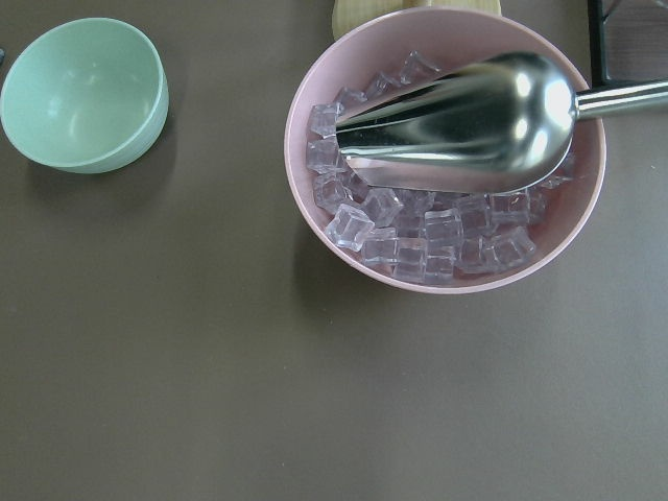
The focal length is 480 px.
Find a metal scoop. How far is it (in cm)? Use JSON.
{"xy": [487, 127], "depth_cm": 28.9}
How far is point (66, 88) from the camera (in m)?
0.422
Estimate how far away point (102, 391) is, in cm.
37.4
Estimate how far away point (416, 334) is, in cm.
36.7
